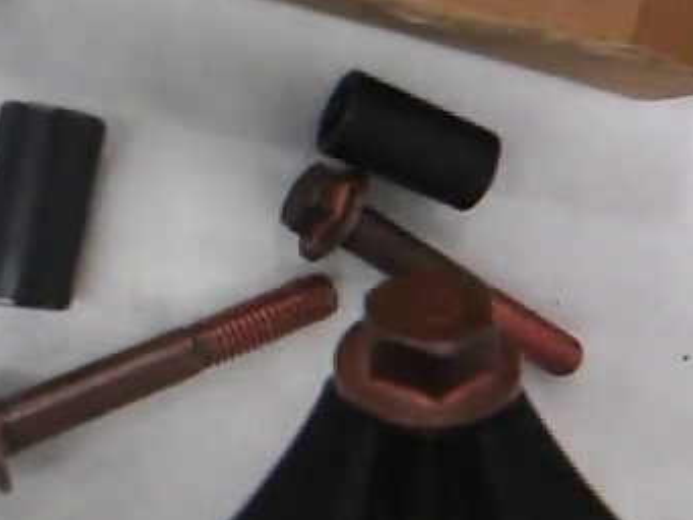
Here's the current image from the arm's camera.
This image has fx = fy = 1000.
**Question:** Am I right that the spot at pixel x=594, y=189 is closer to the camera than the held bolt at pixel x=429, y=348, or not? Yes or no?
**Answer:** No

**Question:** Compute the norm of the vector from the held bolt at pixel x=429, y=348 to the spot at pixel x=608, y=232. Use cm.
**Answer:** 13.5cm

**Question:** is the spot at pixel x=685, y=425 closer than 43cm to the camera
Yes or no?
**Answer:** Yes

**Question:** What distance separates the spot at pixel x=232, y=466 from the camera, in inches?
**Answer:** 7.9in

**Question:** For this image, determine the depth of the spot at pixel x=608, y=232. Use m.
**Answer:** 0.224m

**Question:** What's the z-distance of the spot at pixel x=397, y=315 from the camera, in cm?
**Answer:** 10.4cm

